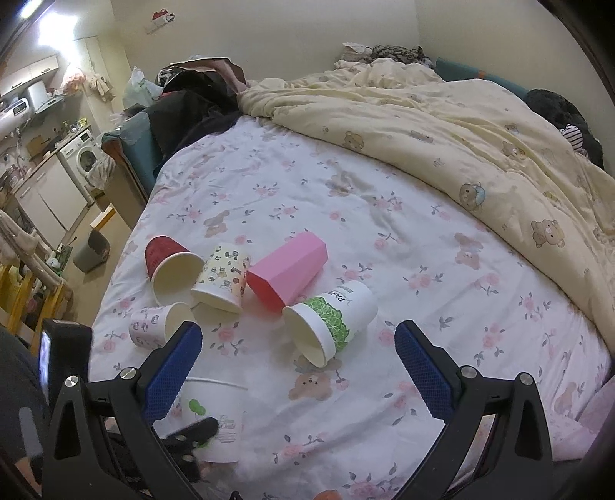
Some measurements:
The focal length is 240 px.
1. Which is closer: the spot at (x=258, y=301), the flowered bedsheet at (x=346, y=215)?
The spot at (x=258, y=301)
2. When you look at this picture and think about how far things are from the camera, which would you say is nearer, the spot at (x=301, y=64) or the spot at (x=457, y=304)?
The spot at (x=457, y=304)
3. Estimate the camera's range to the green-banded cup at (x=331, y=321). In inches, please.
8.2 inches
